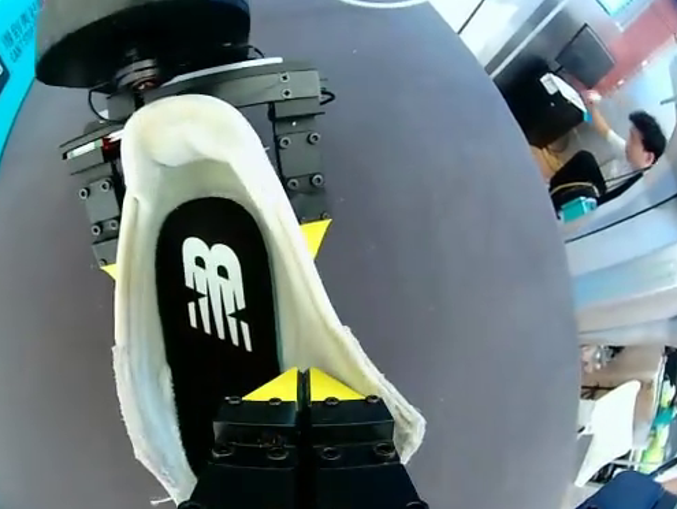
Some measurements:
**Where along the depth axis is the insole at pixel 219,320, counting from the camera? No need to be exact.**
5 in.

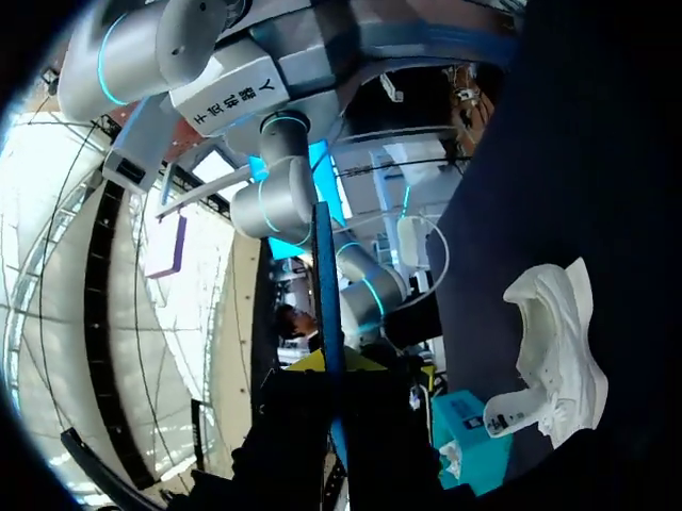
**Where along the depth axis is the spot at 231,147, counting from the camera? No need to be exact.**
21 in.

